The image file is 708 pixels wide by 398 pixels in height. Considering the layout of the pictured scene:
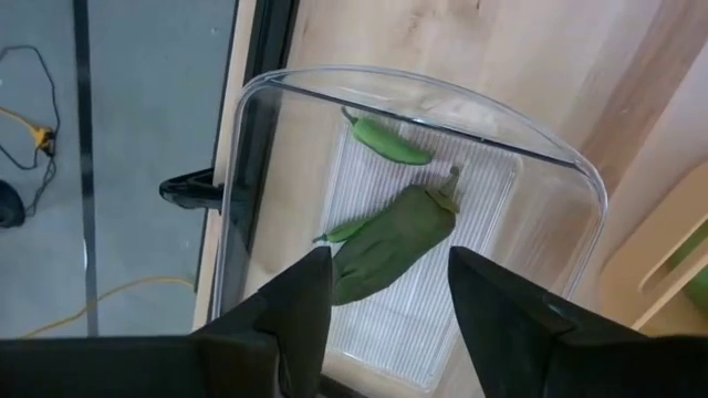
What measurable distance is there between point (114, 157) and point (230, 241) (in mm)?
1566

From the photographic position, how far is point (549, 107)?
0.211 m

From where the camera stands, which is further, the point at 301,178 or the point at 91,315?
the point at 91,315

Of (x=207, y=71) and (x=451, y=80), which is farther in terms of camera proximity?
(x=207, y=71)

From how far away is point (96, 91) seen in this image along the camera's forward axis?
145.8cm

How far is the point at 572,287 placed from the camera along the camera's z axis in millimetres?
231

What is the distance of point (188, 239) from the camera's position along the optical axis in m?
1.519

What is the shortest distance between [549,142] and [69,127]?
1.964 meters

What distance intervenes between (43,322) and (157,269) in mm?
1113

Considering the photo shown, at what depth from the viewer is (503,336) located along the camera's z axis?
74 millimetres

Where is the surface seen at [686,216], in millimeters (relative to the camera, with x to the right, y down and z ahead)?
(158, 6, 171)

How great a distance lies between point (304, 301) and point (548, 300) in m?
0.049

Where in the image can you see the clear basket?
[575, 177]

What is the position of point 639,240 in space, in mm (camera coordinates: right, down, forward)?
(160, 21, 201)

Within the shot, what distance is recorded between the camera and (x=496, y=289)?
0.251 ft

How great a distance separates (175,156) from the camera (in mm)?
1420

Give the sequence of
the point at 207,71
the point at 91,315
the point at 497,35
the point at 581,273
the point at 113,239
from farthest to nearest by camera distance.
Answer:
the point at 91,315, the point at 113,239, the point at 207,71, the point at 581,273, the point at 497,35

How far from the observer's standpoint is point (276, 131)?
0.270 metres
